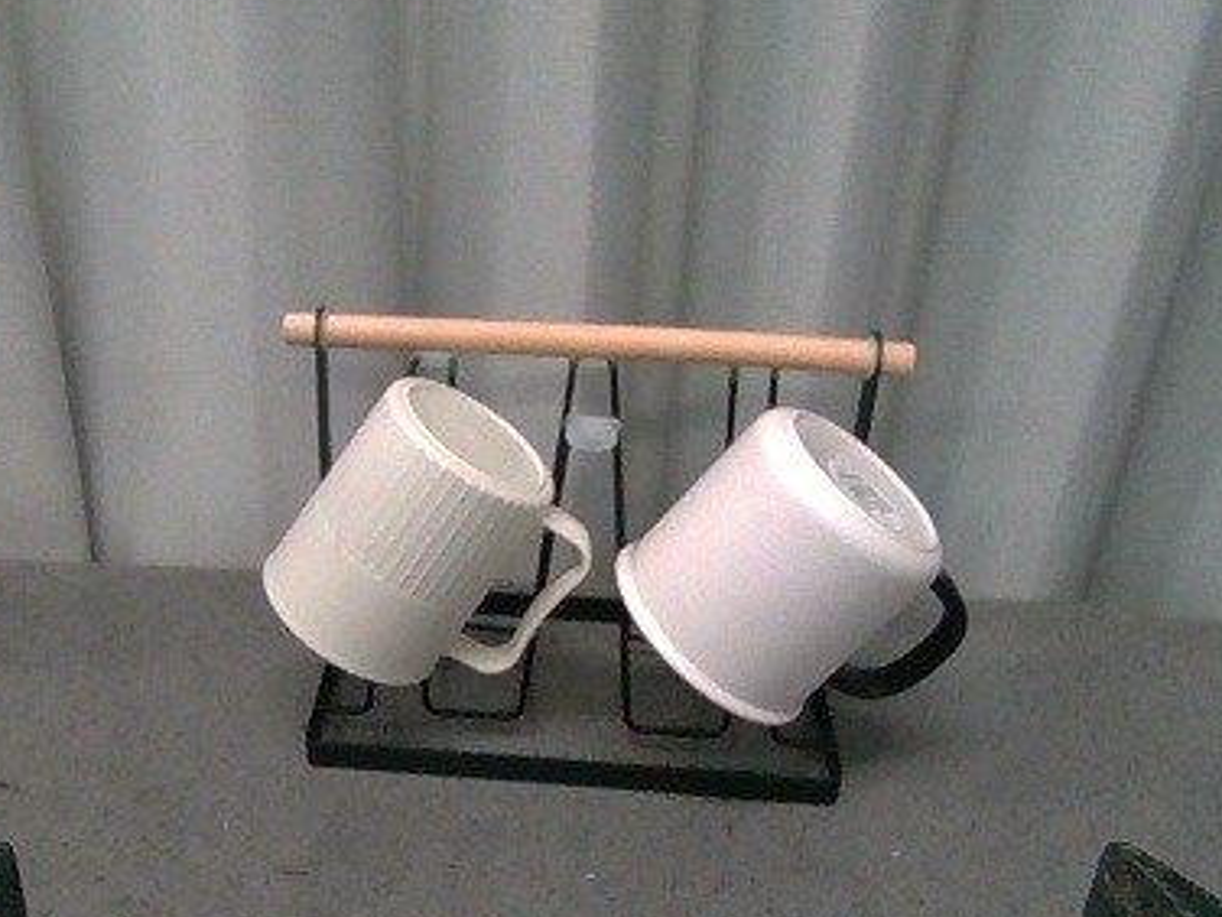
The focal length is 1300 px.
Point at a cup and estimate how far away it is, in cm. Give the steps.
Location: (433, 508)
Edge pixels: (348, 672), (518, 438)
Apparent size = sqrt((518 - 348)^2 + (672 - 438)^2) = 289 px
Real size ≈ 11.3 cm
Depth = focal length * real size / apparent size = 1300 * 11.3 / 289 = 50.8 cm
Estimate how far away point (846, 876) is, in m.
0.500
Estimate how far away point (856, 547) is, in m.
0.446
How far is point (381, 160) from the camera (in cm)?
60.2
